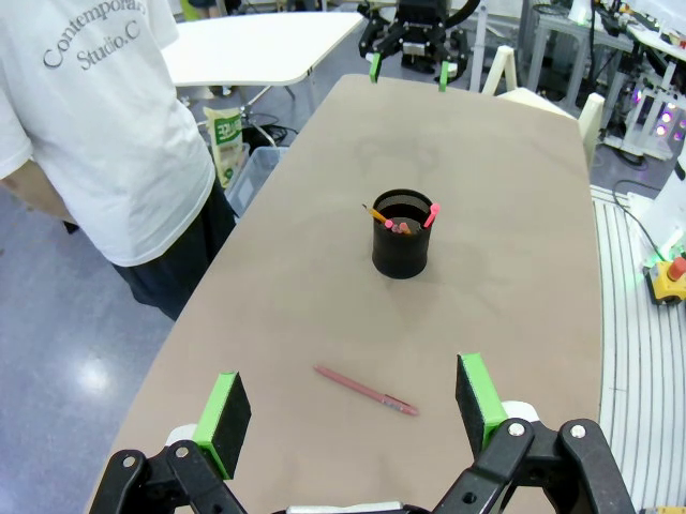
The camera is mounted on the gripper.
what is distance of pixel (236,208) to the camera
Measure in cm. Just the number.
186.4
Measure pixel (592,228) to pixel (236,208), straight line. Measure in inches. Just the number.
63.7
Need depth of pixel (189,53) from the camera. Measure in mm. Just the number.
1167
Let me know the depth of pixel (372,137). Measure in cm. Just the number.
75.6
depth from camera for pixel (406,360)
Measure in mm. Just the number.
483
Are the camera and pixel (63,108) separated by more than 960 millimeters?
no
